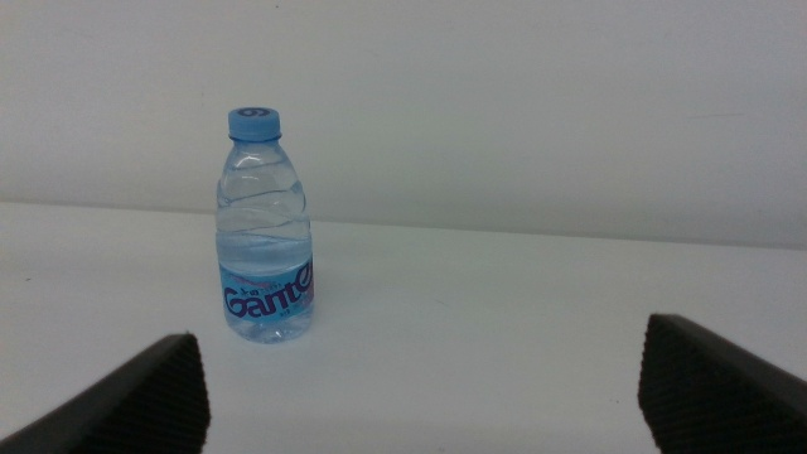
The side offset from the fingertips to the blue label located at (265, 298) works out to one hundred five millimetres left.
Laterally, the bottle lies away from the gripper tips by one hundred three millimetres left.
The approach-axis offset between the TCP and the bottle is two hundred sixty-seven millimetres.
